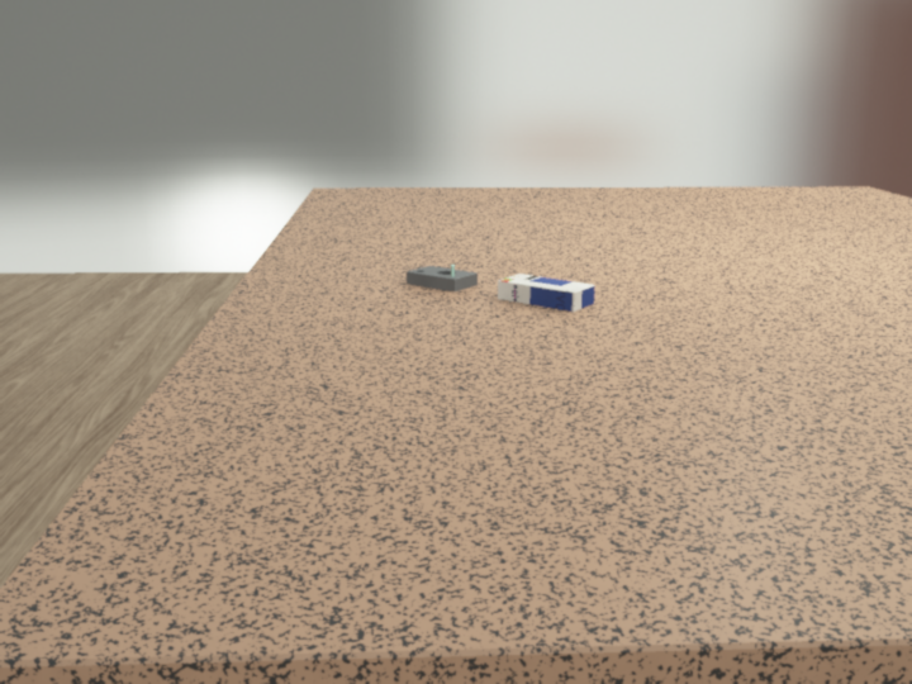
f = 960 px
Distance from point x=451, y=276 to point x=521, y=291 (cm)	9.9
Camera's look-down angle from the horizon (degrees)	16
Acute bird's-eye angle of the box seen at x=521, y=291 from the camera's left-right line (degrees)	37
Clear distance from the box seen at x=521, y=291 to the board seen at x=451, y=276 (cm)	5.8
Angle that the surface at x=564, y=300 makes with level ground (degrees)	90
